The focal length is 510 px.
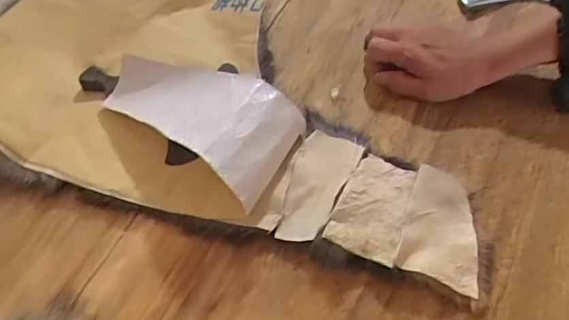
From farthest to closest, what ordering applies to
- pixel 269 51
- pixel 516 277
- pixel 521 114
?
pixel 269 51 → pixel 521 114 → pixel 516 277

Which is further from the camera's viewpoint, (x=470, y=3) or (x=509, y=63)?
(x=470, y=3)

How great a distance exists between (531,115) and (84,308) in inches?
16.54

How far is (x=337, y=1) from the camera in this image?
565mm

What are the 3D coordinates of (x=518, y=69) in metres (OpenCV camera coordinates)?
(0.211, -0.081, 0.458)

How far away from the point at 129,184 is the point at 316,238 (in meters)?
0.18

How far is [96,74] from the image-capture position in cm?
52.8

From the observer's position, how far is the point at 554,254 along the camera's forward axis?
0.39 metres

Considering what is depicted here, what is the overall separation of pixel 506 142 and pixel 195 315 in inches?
12.07

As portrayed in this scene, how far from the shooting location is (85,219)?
17.97 inches

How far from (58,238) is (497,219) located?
377 millimetres

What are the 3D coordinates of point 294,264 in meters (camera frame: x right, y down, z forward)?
(0.008, 0.083, 0.404)

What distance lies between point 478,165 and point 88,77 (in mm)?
392

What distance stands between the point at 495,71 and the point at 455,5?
13.0 cm

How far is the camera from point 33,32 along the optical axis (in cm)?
55.5

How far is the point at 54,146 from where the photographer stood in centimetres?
48.8

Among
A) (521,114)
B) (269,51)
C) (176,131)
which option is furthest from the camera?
(269,51)

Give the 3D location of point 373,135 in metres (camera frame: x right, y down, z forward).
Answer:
(0.081, -0.023, 0.464)

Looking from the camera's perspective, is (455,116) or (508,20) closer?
(455,116)

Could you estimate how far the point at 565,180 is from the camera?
1.397 feet

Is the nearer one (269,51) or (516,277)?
(516,277)

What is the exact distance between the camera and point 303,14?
1.863 feet

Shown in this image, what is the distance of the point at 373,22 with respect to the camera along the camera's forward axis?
55.2 cm
